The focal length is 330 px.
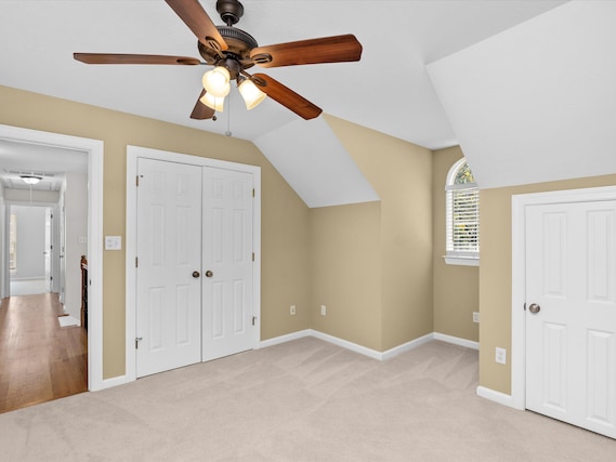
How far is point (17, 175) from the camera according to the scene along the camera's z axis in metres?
5.87

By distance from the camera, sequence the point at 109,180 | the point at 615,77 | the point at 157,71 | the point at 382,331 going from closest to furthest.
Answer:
the point at 615,77 → the point at 157,71 → the point at 109,180 → the point at 382,331

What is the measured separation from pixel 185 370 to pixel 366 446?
198 cm

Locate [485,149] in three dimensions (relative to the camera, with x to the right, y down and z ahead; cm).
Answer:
(135, -62, 250)

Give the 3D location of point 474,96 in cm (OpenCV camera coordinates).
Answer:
(111, -89, 219)

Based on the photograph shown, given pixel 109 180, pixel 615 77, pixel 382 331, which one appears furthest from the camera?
pixel 382 331

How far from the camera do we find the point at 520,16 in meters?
1.65

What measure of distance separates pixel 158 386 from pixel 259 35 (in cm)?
291

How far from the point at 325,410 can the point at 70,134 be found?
3.07 meters

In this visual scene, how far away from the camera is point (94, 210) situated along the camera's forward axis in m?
2.96

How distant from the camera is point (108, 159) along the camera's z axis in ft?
9.93

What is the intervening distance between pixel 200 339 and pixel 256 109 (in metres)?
2.39

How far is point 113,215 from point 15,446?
1754mm

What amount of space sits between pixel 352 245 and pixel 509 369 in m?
1.96

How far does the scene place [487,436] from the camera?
7.22ft

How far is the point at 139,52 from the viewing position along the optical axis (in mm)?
2070

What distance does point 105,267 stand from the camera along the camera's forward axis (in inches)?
118

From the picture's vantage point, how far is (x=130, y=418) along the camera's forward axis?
8.11 ft

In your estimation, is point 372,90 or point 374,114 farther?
point 374,114

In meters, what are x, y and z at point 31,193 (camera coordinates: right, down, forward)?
(-6.32, -0.87, 7.77)

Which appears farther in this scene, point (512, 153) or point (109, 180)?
point (109, 180)

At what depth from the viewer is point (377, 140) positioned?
3.62 m

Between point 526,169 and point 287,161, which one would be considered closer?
point 526,169
